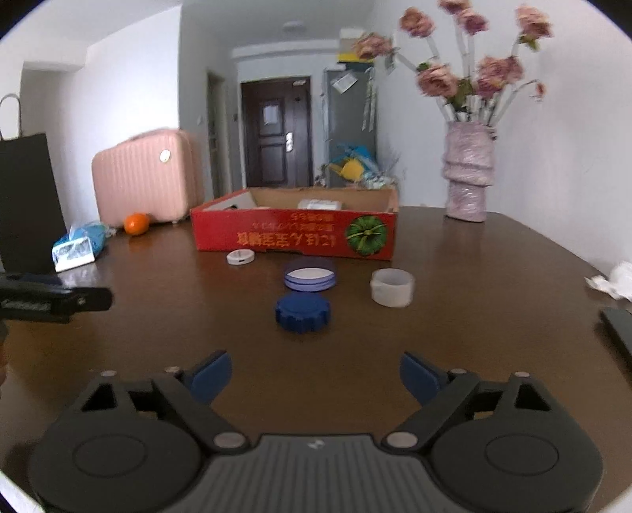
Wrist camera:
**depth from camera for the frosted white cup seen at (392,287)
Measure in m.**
The frosted white cup seen at (392,287) sits about 0.29 m away.

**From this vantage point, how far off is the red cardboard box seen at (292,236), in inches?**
Roughly 17 in.

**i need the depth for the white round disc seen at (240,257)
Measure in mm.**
The depth is 420 mm.

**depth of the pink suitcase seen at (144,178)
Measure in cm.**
It's 61 cm away.

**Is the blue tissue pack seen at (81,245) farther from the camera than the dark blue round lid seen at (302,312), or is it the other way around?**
The blue tissue pack lies farther out.

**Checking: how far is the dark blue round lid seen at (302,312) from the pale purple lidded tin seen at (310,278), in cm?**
Approximately 8 cm.

